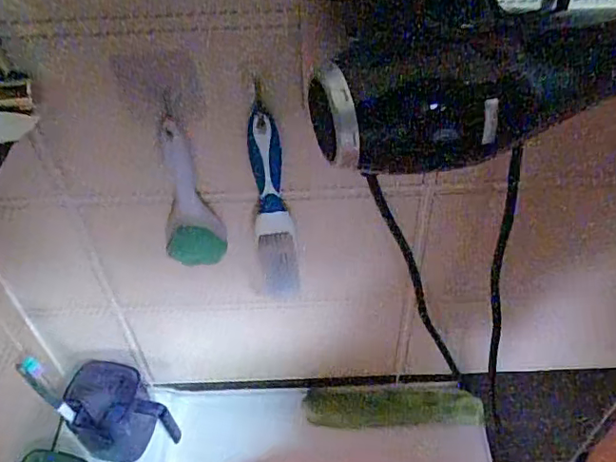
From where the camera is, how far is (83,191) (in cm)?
46.8

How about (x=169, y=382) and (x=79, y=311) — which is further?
(x=169, y=382)

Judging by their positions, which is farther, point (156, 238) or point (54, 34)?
point (156, 238)

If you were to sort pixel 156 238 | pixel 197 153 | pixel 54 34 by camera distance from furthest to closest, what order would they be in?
pixel 156 238
pixel 197 153
pixel 54 34

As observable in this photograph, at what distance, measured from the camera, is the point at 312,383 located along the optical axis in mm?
702

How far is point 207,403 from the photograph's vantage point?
694mm

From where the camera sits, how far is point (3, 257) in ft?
1.717

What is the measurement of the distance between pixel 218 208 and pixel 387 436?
0.389m

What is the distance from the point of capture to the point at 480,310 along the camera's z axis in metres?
0.602

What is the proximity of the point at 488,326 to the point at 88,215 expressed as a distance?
429 millimetres

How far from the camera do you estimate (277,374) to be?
2.205 ft

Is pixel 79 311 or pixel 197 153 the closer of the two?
pixel 197 153

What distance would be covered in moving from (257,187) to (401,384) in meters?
0.366

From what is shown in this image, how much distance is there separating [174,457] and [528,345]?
451mm

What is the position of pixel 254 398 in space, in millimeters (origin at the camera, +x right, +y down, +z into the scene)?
(-67, 211, 700)

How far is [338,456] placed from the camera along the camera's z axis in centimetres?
70.2

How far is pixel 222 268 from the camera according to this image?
0.548 m

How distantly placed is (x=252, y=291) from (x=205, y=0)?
303 millimetres

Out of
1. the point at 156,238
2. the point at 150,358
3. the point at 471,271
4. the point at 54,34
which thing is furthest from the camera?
the point at 150,358

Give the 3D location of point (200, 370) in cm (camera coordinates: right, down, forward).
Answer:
(-12.8, 16.6, 66.2)

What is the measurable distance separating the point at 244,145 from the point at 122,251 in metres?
0.178

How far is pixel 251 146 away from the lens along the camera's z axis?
0.430 metres

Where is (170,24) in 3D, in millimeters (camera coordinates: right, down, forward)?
(-91, -136, 368)
